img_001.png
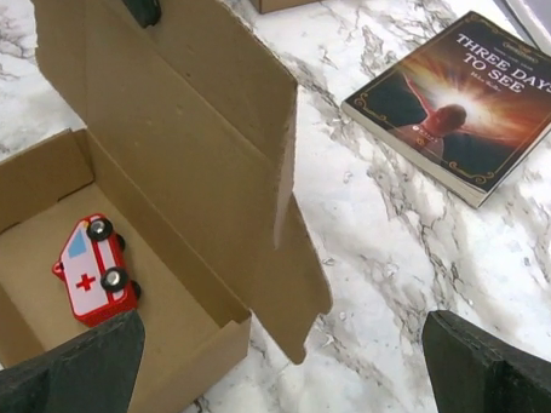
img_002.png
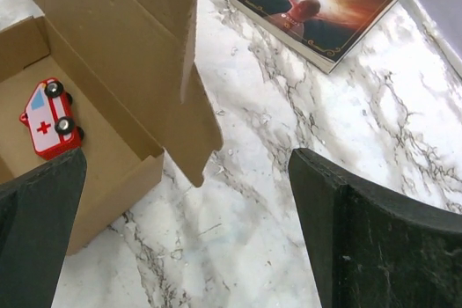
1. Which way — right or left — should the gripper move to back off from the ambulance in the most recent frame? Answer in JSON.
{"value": "right"}
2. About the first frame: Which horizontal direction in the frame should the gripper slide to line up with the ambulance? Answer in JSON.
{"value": "left"}
